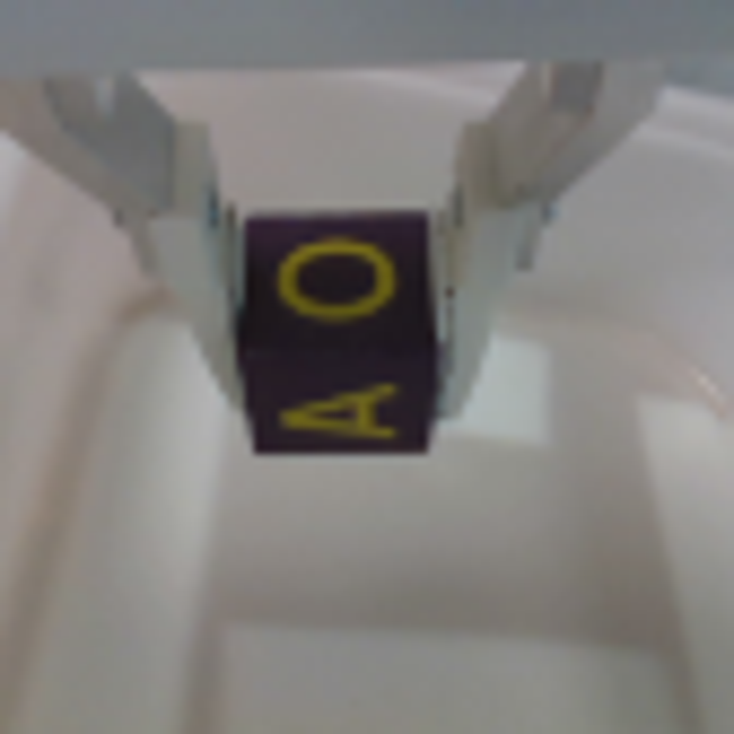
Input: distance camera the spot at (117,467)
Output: 11.8 in
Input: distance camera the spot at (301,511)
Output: 12.1 in
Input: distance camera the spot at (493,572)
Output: 12.3 in
